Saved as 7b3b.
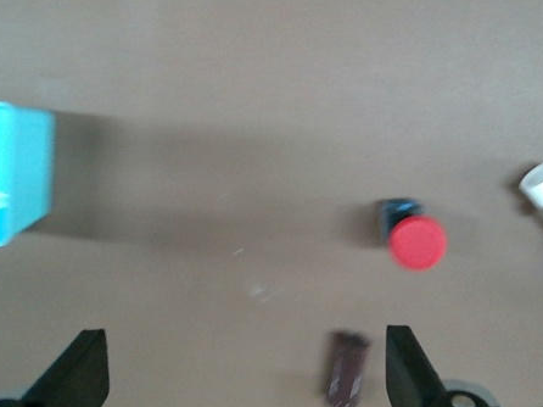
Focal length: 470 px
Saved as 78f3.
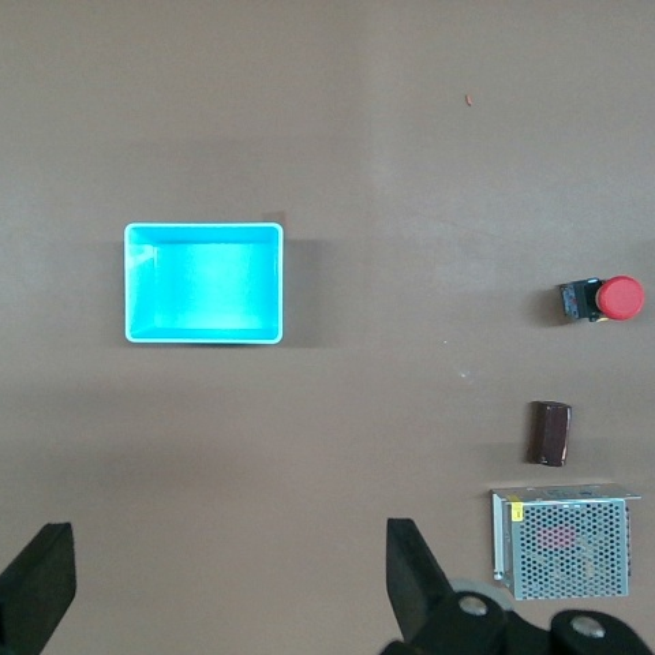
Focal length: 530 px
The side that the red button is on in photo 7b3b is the right.
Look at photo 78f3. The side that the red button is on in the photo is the right.
